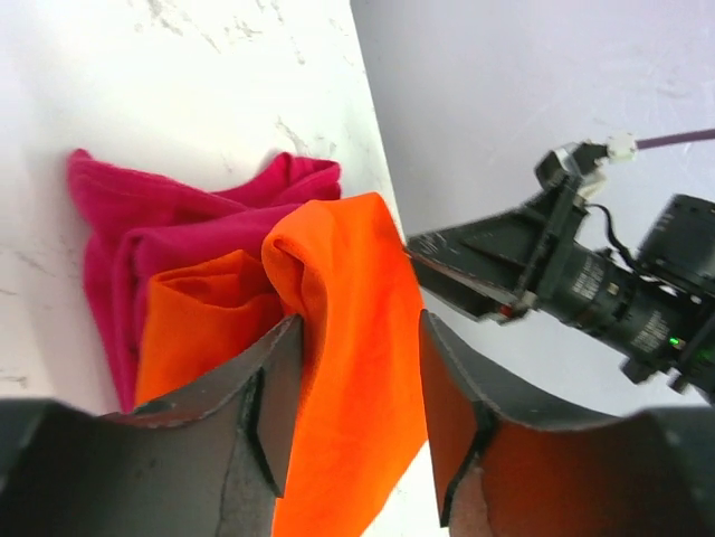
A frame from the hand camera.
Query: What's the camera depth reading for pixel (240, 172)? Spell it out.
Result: two hundred sixty-nine millimetres
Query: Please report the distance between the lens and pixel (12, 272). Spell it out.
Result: one hundred fifty-seven millimetres
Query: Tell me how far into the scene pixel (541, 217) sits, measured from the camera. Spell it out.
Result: two hundred ninety-seven millimetres
